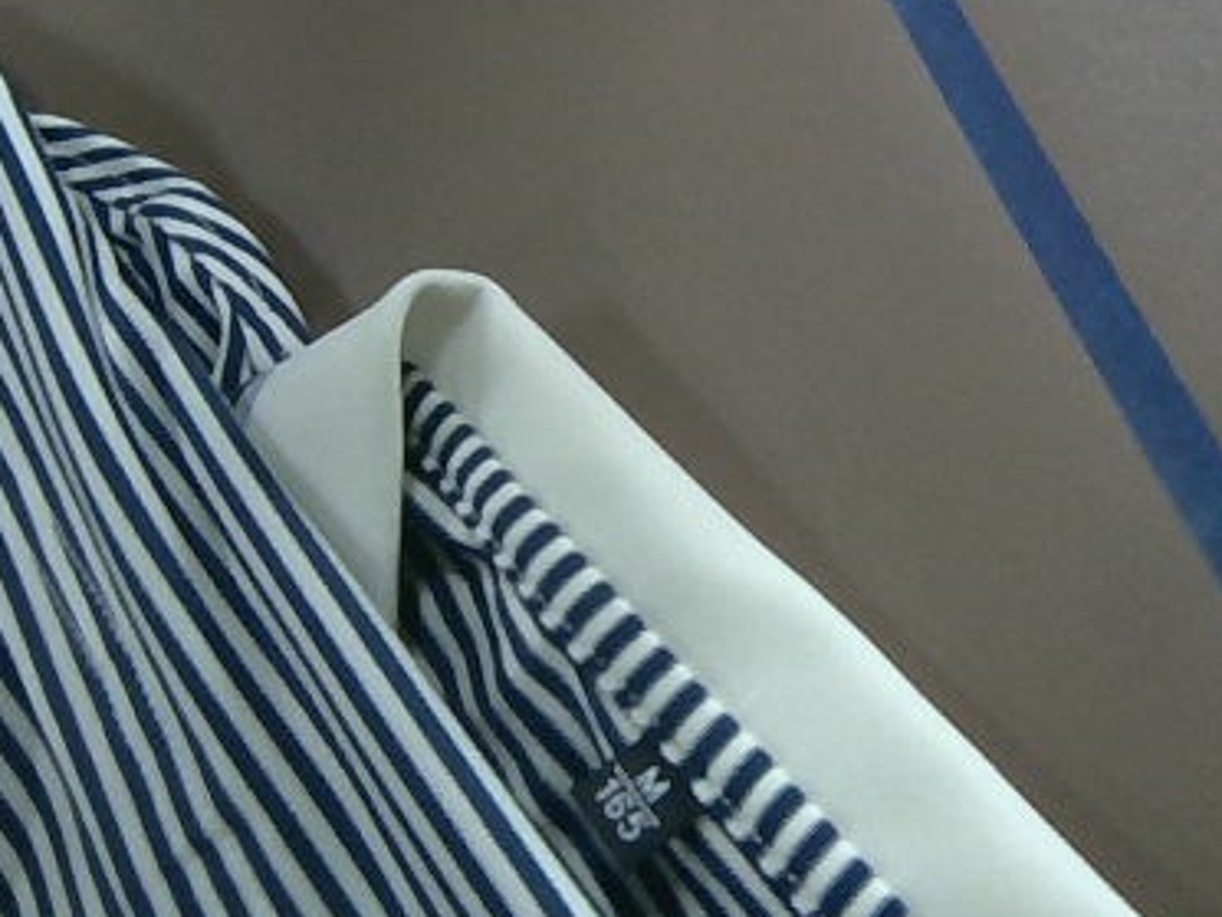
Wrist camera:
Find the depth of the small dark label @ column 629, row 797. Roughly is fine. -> The camera is 8 inches from the small dark label @ column 629, row 797.
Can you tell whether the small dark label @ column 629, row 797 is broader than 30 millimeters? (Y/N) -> N
